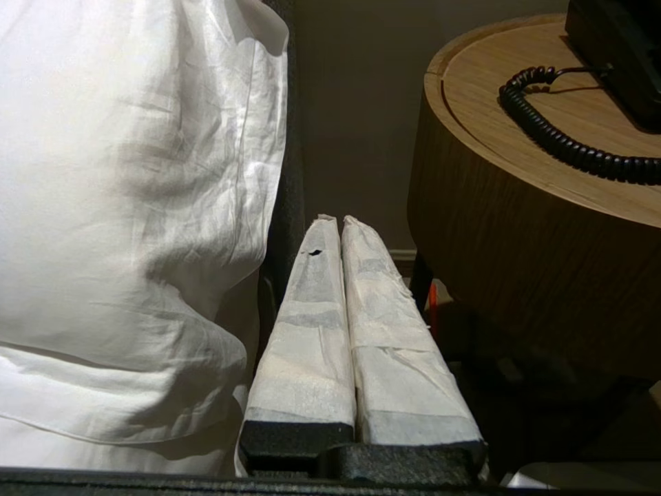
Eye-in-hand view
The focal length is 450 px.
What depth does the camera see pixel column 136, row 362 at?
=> 24.3 cm
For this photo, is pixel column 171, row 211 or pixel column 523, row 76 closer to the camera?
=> pixel column 171, row 211
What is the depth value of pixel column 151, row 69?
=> 30.3 cm
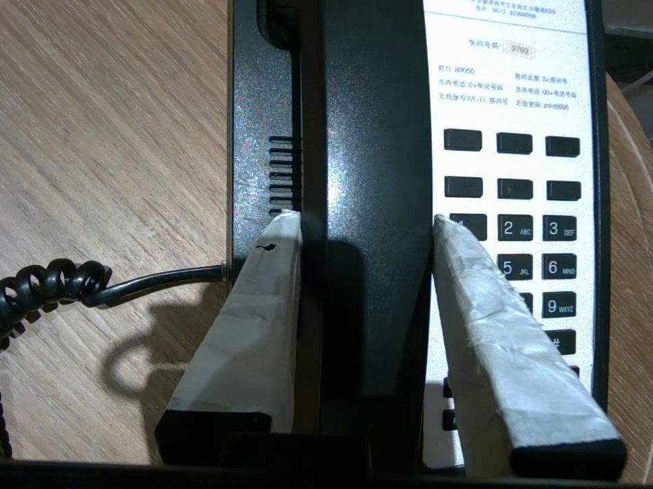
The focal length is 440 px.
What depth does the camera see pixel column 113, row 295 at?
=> 17.0 cm
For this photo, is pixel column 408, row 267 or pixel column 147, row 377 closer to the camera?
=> pixel column 408, row 267
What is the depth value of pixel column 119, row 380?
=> 17.6 cm
